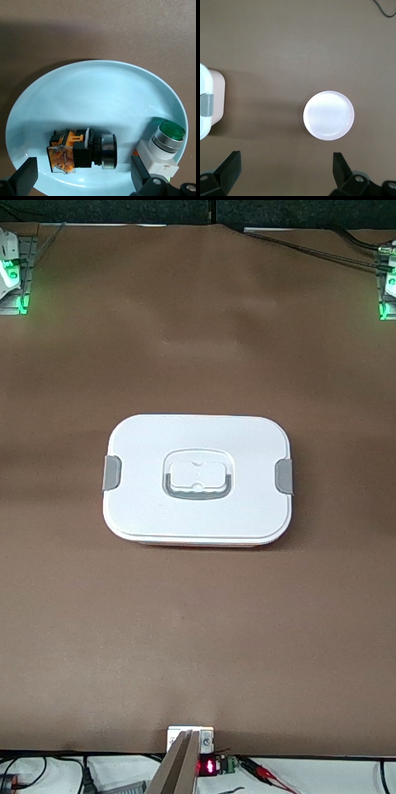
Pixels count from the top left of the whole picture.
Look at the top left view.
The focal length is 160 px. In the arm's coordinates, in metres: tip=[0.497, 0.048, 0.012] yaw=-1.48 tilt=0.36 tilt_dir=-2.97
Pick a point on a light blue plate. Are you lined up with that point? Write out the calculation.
Light blue plate: at (98, 94)
Going straight down, the gripper lands at: (85, 159)
Error right in the picture ≈ 0.015 m
Error up in the picture ≈ 0.065 m
Picture right, in the arm's axes = (cos(yaw), sin(yaw)) = (cos(-1.48), sin(-1.48)) = (0.091, -0.996)
Picture up, in the arm's axes = (-sin(yaw), cos(yaw)) = (0.996, 0.091)
Move = error right × picture right + error up × picture up = 0.015 × (0.091, -0.996) + 0.065 × (0.996, 0.091) = (0.066, -0.009) m
New position = tip + move = (0.497, 0.048) + (0.066, -0.009) = (0.563, 0.039) m
Distance to move = √(0.066² + (-0.009)²) = 0.067 m
Lined up (within 0.02 m)? 0.067 ≥ 0.02, so no
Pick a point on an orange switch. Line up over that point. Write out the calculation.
Orange switch: at (81, 151)
Going straight down, the gripper lands at: (85, 159)
Error right in the picture ≈ -0.002 m
Error up in the picture ≈ 0.020 m
Picture right, in the arm's axes = (cos(yaw), sin(yaw)) = (cos(-1.48), sin(-1.48)) = (0.091, -0.996)
Picture up, in the arm's axes = (-sin(yaw), cos(yaw)) = (0.996, 0.091)
Move = error right × picture right + error up × picture up = -0.002 × (0.091, -0.996) + 0.020 × (0.996, 0.091) = (0.020, 0.004) m
New position = tip + move = (0.497, 0.048) + (0.020, 0.004) = (0.517, 0.052) m
Distance to move = √(0.020² + 0.004²) = 0.02040 m
Already lined up (within 0.02 m)? 0.02040 ≥ 0.02, so no
